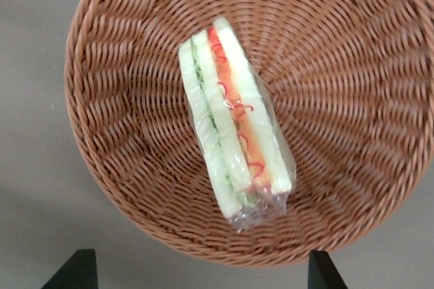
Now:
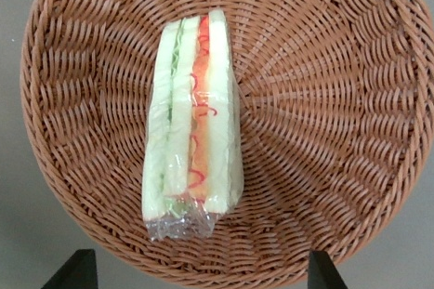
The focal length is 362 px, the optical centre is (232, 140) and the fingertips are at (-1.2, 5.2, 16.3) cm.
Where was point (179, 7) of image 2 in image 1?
[185, 27]
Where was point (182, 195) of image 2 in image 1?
[252, 187]
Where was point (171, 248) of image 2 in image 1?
[248, 238]
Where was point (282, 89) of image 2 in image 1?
[299, 66]
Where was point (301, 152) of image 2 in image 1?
[334, 116]
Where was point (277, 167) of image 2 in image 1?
[317, 136]
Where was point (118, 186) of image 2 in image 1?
[184, 200]
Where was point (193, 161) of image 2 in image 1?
[249, 155]
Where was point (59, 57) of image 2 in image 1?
[99, 107]
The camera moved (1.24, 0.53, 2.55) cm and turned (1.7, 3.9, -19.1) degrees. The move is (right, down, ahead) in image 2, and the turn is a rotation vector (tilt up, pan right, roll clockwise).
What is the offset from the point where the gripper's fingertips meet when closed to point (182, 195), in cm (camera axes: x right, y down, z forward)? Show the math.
Match in image 1: (252, 187)
Lens distortion: small
Corrected for the turn = (252, 187) rotated by (-1.7, -3.9, 19.1) degrees = (209, 198)
Shift in x = 209 − 182 = 27 px
Pixels from centre = 209 − 232 = -23 px
Depth = (focal length × move right − pixels from centre × move ahead) / shift = (362 × 1.24 − (-23) × 2.55) / 27 = (448.88 − (-58.65)) / 27 = 507.53 / 27 = 18.8 cm
Right of the camera = (x − centre x) × depth / focal length = (182 − 232) × 18.8 / 362 = -2.6 cm
Down from the camera = (y − centre y) × depth / focal length = (195 − 140) × 18.8 / 362 = 2.9 cm
From the fingertips = (right, down, depth) − fingertips = (-2.6, 2.9, 18.8) − (-1.2, 5.2, 16.3) = (-1.4, -2.3, 2.5) cm
Between the fingers? no
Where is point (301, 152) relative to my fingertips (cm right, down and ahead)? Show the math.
Match in image 1: (334, 116)
Lens distortion: small
Corrected for the turn = (334, 116) rotated by (-1.7, -3.9, 19.1) degrees = (309, 157)
Shift in x = 309 − 301 = 8 px, too small to triangulate
Depth ≈ 29.3 cm
Right of the camera = (x − centre x) × depth / focal length = (301 − 232) × 29.3 / 362 = 5.6 cm
Down from the camera = (y − centre y) × depth / focal length = (152 − 140) × 29.3 / 362 = 1.0 cm
From the fingertips = (right, down, depth) − fingertips = (5.6, 1.0, 29.3) − (-1.2, 5.2, 16.3) = (6.8, -4.2, 13.0) cm
Between the fingers? no
